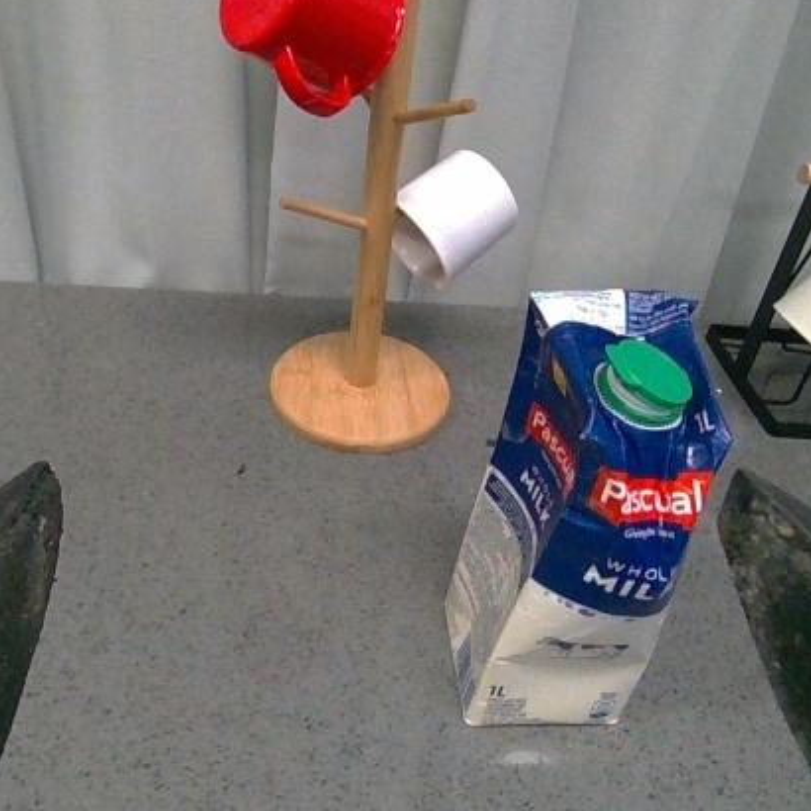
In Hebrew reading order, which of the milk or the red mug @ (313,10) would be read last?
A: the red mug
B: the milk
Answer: A
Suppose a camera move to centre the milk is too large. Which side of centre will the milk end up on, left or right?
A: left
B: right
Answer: A
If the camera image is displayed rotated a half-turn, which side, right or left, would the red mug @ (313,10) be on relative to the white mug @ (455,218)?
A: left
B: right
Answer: B
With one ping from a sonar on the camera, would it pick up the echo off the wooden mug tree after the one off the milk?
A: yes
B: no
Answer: A
